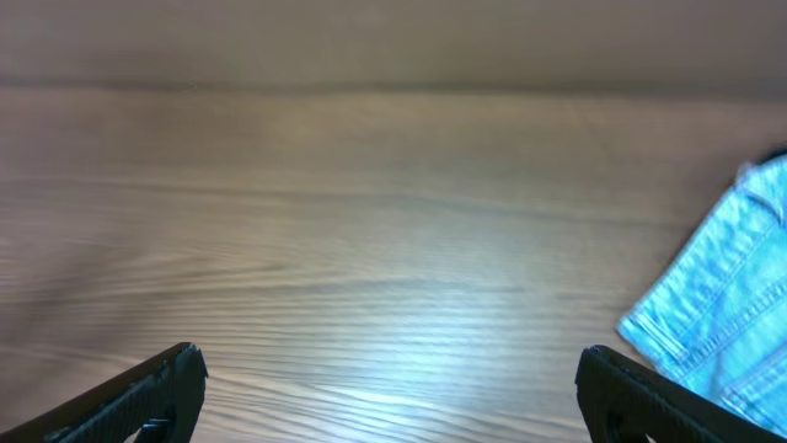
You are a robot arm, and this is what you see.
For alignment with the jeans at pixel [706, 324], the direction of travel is right.
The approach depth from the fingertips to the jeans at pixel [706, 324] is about 0.198 m.
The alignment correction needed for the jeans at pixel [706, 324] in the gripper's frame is 0.267 m right and 0.148 m down.
